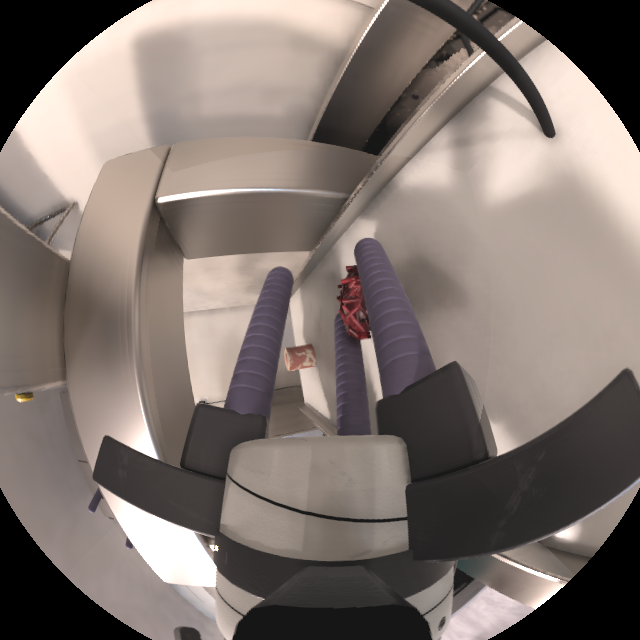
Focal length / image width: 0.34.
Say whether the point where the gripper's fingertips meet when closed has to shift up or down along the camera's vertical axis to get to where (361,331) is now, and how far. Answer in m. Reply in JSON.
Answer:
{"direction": "down", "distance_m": 0.032}

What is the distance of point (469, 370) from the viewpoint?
0.297 ft

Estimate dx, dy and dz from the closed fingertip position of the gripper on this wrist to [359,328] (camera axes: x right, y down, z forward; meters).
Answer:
(0.015, 0.031, -0.015)

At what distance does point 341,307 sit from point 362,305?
0.018 metres

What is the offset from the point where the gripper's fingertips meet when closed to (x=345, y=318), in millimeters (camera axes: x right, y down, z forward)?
(8, 25, -12)

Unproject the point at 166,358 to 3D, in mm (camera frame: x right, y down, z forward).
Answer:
(-124, 31, 144)

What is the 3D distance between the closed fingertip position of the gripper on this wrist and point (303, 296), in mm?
222

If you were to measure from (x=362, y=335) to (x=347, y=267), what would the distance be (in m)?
0.040

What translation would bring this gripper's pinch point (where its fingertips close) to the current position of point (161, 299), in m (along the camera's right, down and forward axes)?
(-0.138, 0.009, 0.007)

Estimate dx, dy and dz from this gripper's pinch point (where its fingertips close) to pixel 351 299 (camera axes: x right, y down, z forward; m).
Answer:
(0.010, 0.015, -0.022)

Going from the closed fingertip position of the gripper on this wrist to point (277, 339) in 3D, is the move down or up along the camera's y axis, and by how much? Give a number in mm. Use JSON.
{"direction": "down", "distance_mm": 34}

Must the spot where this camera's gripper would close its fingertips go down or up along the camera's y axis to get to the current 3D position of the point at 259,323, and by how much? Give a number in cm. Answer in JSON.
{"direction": "down", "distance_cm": 2.7}

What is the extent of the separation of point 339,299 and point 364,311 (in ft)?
0.074

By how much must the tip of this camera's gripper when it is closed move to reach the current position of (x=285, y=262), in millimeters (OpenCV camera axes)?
(-125, -171, 583)

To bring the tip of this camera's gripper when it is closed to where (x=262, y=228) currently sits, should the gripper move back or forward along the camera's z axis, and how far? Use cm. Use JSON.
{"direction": "forward", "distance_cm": 5.8}

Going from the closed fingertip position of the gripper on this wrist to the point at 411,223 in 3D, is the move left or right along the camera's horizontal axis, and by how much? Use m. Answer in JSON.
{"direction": "right", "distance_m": 0.049}

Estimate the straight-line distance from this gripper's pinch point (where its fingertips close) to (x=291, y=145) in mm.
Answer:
143

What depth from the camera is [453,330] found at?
3.93 inches

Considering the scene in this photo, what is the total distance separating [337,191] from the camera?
0.535ft

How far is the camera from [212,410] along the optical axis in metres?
0.060
